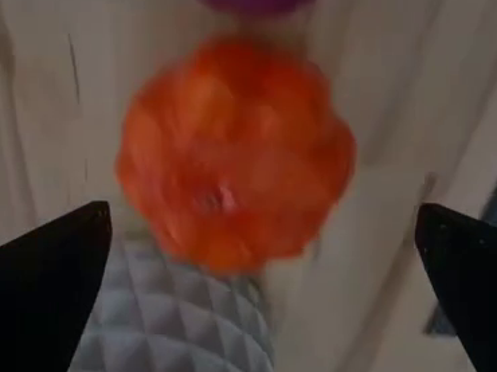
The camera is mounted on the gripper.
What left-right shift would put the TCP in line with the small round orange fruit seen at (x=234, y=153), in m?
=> 0.010 m left
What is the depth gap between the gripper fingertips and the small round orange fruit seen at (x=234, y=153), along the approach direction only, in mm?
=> 18 mm
